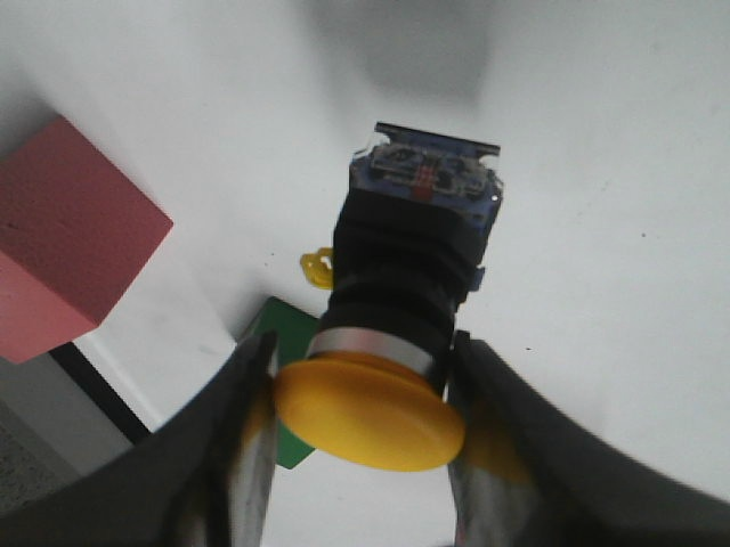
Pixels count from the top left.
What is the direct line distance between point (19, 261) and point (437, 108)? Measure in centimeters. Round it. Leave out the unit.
14

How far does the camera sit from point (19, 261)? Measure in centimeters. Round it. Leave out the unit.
18

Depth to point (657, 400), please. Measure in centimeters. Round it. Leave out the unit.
25

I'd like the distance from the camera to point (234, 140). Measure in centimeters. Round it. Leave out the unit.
20

